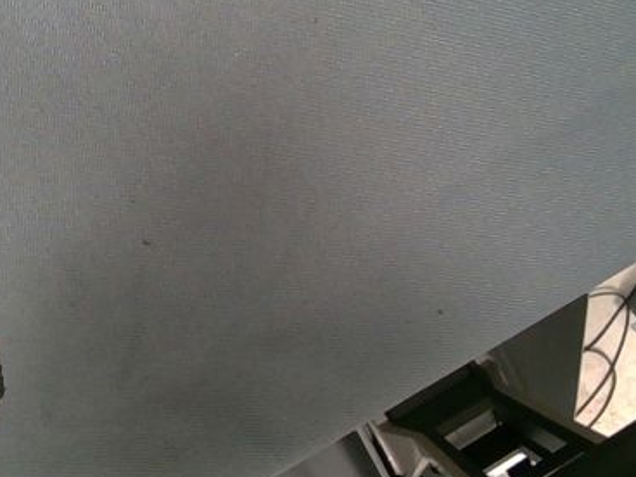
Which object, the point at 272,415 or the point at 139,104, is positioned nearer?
the point at 139,104

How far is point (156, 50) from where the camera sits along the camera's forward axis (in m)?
0.177

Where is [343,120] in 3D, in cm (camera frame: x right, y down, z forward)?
(0.7, -3.5, 19.8)

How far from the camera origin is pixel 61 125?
0.174 metres

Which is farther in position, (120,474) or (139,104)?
(120,474)

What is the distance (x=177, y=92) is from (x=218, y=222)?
39mm

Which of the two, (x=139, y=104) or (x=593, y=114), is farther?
(x=593, y=114)

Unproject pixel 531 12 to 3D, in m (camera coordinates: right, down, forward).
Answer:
(0.065, -0.069, 0.207)

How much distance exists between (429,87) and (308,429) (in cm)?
11.5

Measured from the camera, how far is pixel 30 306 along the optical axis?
0.603ft

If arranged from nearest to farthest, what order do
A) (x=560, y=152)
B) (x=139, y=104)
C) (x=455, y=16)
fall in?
(x=139, y=104)
(x=455, y=16)
(x=560, y=152)

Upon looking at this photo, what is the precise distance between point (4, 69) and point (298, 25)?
0.080 meters

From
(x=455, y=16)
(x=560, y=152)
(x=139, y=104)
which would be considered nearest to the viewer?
(x=139, y=104)

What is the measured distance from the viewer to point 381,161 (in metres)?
0.205

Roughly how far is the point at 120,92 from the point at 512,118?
12.0cm

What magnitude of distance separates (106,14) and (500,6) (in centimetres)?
11.5

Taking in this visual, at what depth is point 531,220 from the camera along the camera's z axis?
226 millimetres

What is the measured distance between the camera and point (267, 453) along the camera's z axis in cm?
21.8

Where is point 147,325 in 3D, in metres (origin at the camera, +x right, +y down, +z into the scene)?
(-0.050, 0.026, 0.196)

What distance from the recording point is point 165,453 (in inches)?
8.17

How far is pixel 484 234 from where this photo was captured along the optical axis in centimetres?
22.2

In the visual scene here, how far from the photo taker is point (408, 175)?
8.22 inches

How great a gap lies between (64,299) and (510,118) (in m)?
0.146
